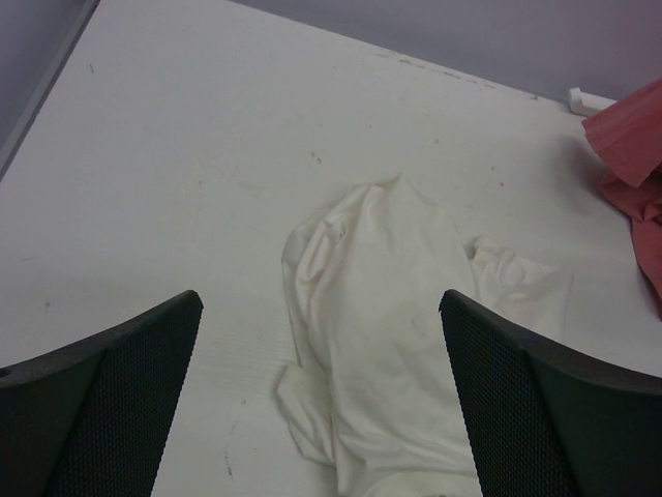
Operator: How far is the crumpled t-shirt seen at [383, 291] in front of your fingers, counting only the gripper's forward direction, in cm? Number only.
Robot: 13.9
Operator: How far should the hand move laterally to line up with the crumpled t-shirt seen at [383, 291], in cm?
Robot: 5.1 right
